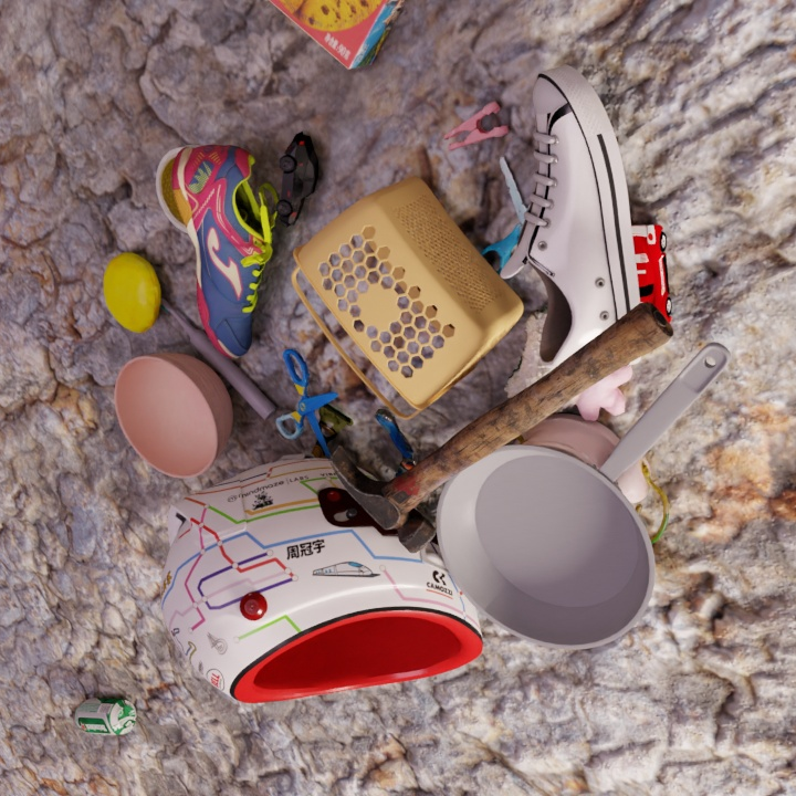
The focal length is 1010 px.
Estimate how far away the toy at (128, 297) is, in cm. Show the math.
Opposite edges: (131, 252), (131, 331)
Actual span ≈ 9.1 cm
Span in pixels = 331 − 252 = 79 px
Distance = focal length × actual span / span in pixels = 1010 × 9.1 / 79 = 116.3 cm
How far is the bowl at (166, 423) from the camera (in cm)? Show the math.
Opposite edges: (174, 353), (174, 477)
Actual span ≈ 14.4 cm
Span in pixels = 477 − 353 = 124 px
Distance = focal length × actual span / span in pixels = 1010 × 14.4 / 124 = 117.3 cm
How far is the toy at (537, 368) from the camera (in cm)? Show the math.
Opposite edges: (513, 372), (626, 409)
Actual span ≈ 10.5 cm
Span in pixels = √((626 − 513)² + (409 − 372)²) = 119 px
Distance = focal length × actual span / span in pixels = 1010 × 10.5 / 119 = 89.1 cm
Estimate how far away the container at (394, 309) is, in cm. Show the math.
Opposite edges: (339, 214), (468, 371)
Actual span ≈ 18.5 cm
Span in pixels = √((468 − 339)² + (371 − 214)²) = 203 px
Distance = focal length × actual span / span in pixels = 1010 × 18.5 / 203 = 92.0 cm
